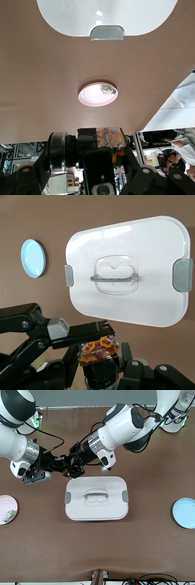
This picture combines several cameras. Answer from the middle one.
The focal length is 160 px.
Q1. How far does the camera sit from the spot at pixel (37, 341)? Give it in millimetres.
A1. I'd say 134 millimetres.

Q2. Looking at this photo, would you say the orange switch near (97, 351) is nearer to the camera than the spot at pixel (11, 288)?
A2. Yes

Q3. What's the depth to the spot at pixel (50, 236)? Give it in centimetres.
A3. It's about 70.6 centimetres away.

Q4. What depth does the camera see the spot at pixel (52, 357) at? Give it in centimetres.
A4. Around 87.7 centimetres.

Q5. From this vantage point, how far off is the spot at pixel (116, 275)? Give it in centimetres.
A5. Looks like 38.4 centimetres.

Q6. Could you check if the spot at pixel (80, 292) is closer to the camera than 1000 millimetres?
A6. Yes

